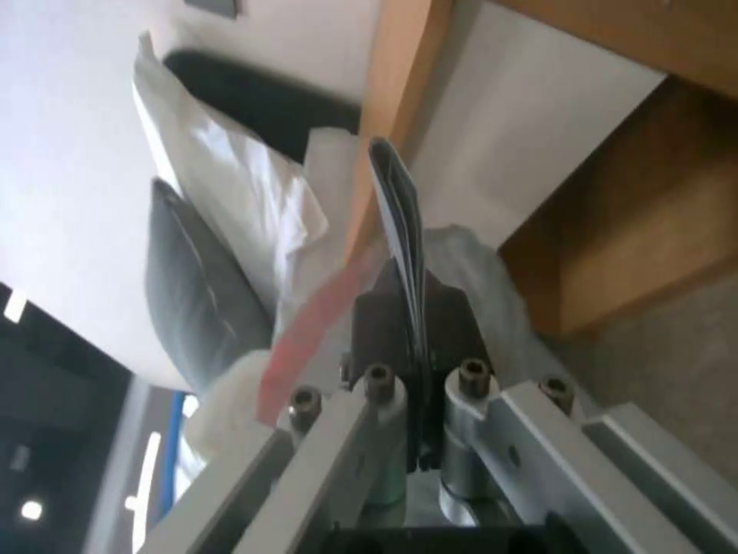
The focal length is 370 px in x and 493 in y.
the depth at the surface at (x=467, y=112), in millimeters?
283mm

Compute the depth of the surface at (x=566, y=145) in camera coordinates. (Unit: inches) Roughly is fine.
12in

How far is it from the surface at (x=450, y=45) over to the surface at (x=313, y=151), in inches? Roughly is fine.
20in

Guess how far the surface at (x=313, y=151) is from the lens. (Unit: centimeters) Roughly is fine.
73cm

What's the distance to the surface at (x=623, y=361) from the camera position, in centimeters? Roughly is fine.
57cm

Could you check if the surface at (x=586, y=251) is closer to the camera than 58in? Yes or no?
yes

